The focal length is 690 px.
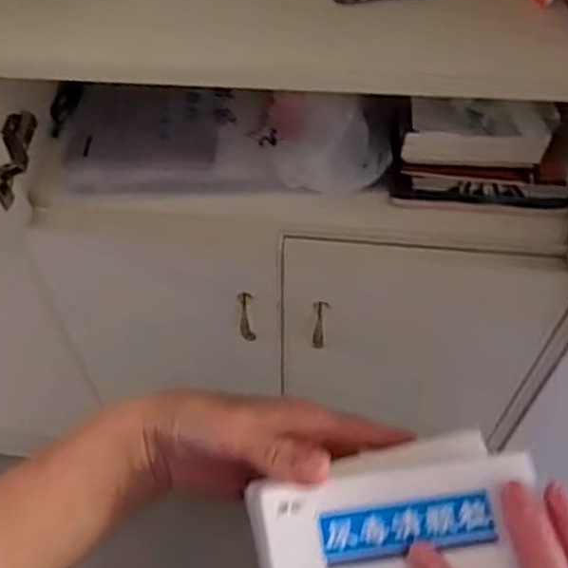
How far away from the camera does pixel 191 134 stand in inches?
31.17

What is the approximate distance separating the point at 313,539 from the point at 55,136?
65.2 centimetres

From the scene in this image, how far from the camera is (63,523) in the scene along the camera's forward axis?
375 millimetres

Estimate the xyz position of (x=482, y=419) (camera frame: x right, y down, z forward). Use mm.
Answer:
(267, 180, 1017)

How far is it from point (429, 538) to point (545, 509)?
2.11 inches

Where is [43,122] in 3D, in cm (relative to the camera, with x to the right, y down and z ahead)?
(-29.6, -20.0, 80.4)

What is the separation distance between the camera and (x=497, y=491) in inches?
13.55

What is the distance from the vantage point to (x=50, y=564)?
376 mm

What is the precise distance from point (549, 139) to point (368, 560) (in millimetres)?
542

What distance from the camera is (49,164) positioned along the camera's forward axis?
2.611 feet

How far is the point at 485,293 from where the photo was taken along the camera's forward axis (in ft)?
3.106

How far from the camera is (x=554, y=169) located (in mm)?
764

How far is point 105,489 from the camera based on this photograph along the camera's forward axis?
15.02 inches

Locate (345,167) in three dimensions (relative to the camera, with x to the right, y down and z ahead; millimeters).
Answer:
(60, -123, 718)

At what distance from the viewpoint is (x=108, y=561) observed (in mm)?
1402
